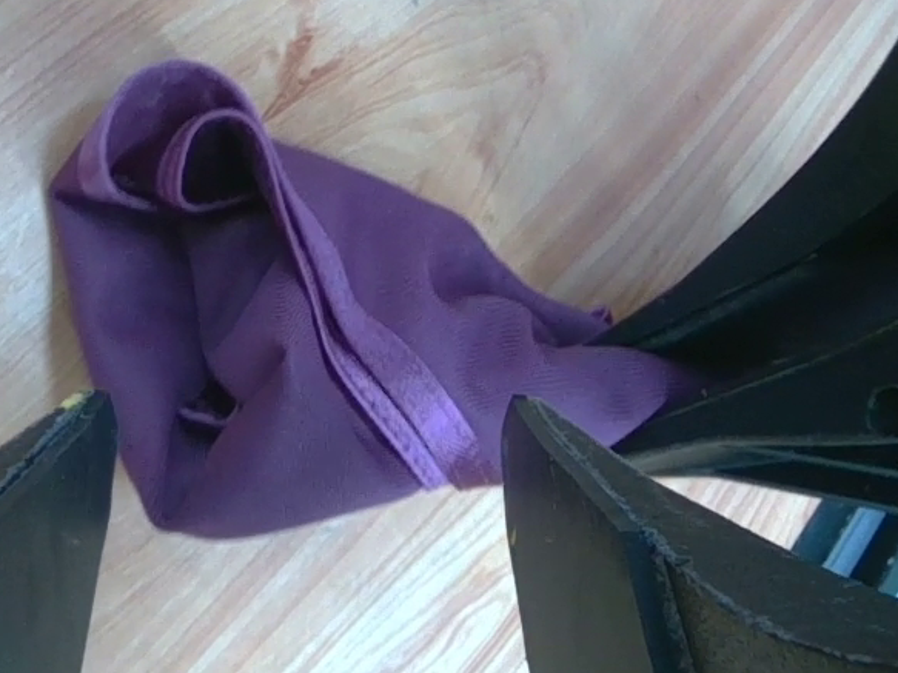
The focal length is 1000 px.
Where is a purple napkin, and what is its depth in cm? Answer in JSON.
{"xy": [316, 336], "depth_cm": 17.5}
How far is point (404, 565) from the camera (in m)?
0.229
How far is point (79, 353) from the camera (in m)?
0.192
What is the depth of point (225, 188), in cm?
19.4
